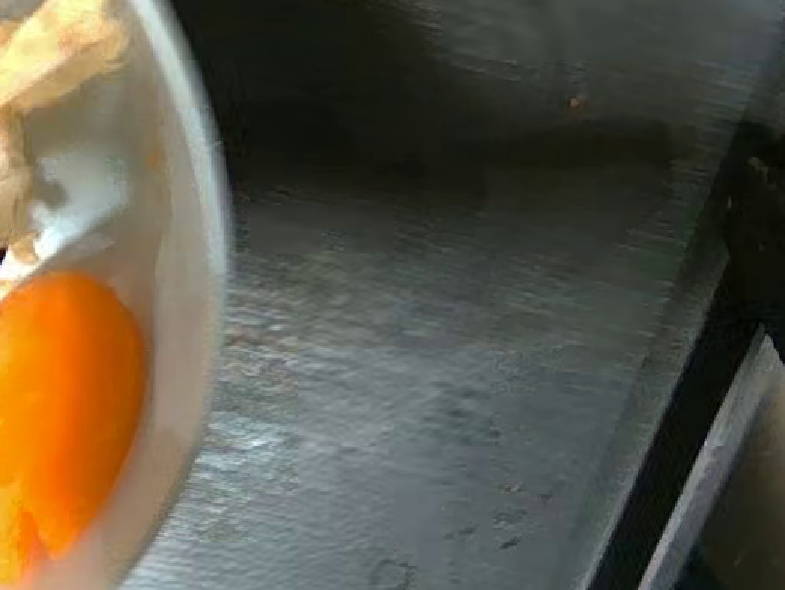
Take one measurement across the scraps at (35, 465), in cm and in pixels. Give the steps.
Actual span ≈ 3.8 cm
Endpoints: (3, 584), (86, 278)
Span in pixels = √((86 - 3)² + (584 - 278)²) = 317 px
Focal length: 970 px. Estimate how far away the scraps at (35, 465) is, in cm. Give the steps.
Depth = focal length × actual span / span in pixels = 970 × 3.8 / 317 = 11.6 cm
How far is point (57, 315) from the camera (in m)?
0.12
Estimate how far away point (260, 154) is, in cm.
13.4
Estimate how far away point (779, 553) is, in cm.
15.9
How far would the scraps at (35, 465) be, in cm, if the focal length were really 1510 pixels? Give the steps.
Depth = focal length × actual span / span in pixels = 1510 × 3.8 / 317 = 18.1 cm
